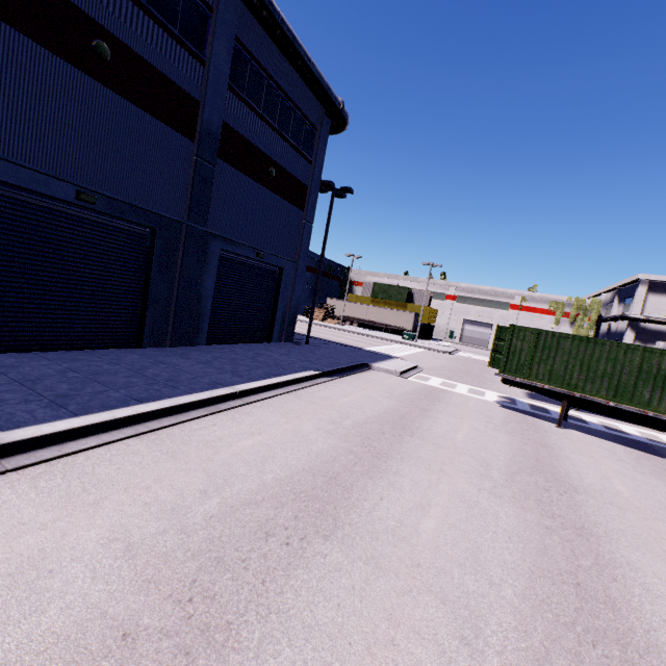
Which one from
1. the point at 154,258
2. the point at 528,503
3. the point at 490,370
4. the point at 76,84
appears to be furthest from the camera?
the point at 490,370

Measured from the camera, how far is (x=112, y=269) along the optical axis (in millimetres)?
11281

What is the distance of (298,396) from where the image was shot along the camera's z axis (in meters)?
10.7

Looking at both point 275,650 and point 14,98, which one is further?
point 14,98

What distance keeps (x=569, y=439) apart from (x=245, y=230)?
15.7 m

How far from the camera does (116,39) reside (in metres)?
9.76

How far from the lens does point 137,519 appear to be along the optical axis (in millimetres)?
4238

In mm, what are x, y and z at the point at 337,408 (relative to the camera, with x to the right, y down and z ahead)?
(144, 2326, 10266)

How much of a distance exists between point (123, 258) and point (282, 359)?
714cm

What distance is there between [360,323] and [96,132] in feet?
146

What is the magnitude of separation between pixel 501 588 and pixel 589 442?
10057mm

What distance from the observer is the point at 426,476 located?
271 inches

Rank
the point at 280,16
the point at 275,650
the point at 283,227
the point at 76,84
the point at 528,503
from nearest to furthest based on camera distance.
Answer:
the point at 275,650 → the point at 528,503 → the point at 76,84 → the point at 280,16 → the point at 283,227

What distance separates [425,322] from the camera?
179 feet

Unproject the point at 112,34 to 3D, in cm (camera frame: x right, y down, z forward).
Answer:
(-639, -866, 967)

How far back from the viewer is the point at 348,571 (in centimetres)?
402

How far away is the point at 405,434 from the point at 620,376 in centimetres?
864

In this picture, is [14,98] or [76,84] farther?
[76,84]

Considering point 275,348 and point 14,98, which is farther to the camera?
point 275,348

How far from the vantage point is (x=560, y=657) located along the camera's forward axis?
3.43m

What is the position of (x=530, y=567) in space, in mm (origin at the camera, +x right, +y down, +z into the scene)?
(2776, 3303, 4688)

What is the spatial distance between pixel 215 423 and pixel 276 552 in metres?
4.03

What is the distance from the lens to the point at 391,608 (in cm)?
363
